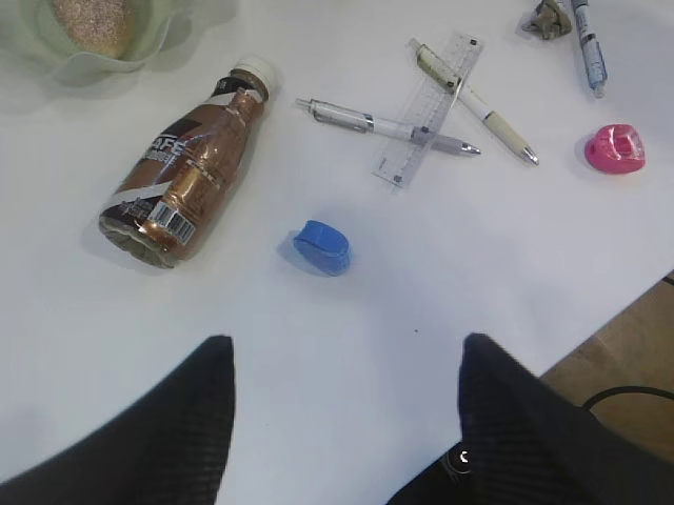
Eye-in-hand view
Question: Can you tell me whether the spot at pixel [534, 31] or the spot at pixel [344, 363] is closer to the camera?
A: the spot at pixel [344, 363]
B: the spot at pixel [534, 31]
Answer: A

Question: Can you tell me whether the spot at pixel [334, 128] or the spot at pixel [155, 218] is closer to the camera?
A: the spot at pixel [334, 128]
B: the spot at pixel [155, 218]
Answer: B

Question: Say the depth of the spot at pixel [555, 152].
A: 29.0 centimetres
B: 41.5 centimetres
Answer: B

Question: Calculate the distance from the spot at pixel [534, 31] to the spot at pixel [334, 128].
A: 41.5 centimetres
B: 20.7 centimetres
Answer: B

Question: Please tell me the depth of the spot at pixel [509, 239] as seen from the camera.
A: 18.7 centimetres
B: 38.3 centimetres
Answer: B

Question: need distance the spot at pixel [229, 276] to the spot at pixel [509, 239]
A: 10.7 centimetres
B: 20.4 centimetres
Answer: B

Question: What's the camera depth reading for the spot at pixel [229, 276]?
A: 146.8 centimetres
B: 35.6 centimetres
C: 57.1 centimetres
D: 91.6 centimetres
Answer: B

